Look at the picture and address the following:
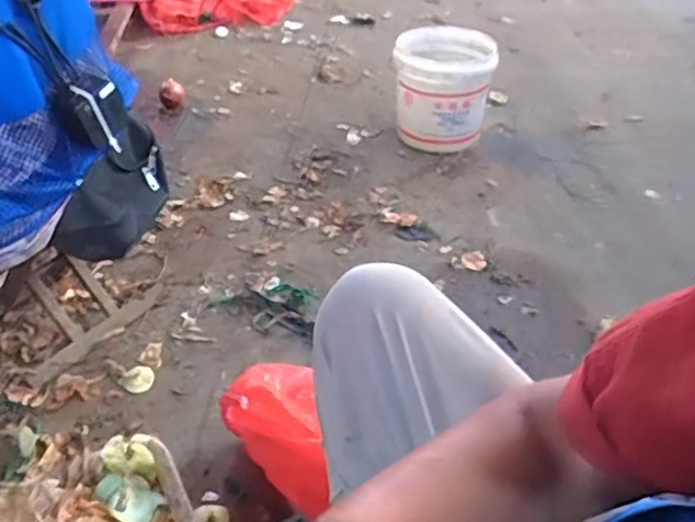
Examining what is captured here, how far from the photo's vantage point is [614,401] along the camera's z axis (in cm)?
30.2

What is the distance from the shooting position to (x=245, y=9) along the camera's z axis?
8.345 ft

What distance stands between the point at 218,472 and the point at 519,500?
659 mm

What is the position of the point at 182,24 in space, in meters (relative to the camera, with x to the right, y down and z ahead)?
(-0.610, -0.873, 2.365)

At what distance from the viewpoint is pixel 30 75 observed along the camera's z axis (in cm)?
78.8

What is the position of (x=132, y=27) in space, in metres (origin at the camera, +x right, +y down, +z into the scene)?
(-0.779, -0.843, 2.313)

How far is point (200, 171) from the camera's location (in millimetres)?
1543

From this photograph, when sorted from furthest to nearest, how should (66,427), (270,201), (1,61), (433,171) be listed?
1. (433,171)
2. (270,201)
3. (66,427)
4. (1,61)

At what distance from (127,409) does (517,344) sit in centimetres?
66.1

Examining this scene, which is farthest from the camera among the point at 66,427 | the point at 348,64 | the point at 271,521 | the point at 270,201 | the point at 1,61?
the point at 348,64

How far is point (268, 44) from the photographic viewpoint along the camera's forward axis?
7.533 ft

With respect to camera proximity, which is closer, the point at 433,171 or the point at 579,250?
the point at 579,250

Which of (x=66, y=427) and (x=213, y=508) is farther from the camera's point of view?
(x=66, y=427)

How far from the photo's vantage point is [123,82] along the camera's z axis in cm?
103.1

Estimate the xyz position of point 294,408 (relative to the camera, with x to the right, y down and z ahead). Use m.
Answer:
(-0.070, 0.194, 0.840)

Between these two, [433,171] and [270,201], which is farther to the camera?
[433,171]

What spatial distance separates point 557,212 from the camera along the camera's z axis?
4.862 feet

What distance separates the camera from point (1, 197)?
0.828 meters

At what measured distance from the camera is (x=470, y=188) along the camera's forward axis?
60.90 inches

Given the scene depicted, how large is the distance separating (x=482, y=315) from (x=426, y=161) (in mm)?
601

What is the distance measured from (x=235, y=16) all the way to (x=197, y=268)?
1.578 metres

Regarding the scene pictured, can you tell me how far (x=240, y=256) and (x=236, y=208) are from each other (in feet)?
0.541

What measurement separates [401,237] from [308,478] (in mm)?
664
